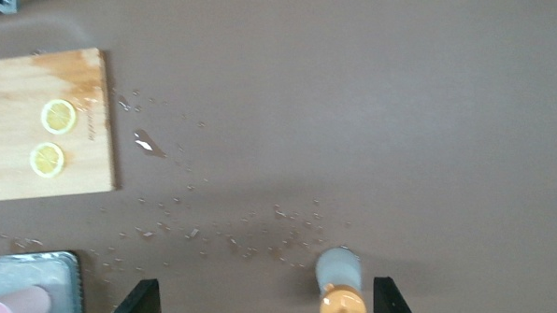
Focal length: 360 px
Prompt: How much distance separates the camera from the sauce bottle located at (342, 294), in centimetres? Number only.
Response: 43.0

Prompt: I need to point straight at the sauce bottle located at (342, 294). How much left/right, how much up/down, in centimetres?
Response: right by 7.3; down by 14.2

